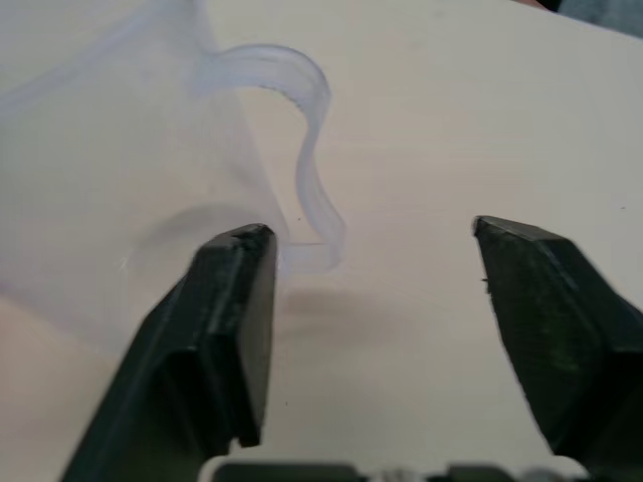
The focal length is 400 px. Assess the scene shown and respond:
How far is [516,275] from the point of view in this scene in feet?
0.256

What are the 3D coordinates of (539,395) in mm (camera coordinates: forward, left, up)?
(70, -39, -29)

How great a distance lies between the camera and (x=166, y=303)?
6.5cm

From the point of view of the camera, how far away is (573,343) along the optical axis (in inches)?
2.37

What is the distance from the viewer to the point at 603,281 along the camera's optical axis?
2.53 inches

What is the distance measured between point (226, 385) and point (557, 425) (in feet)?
0.183

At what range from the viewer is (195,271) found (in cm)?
6.8

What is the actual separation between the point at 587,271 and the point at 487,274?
3.0cm

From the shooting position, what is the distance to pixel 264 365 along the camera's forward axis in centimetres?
7.4

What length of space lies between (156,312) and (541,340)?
0.066 metres

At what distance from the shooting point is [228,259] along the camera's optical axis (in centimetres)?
7.0

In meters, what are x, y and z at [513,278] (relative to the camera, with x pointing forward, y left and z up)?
(0.080, -0.039, -0.008)

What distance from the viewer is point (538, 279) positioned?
0.070m

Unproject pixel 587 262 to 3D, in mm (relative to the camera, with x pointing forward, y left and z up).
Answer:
(68, -46, -4)

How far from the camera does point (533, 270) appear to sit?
7.1cm
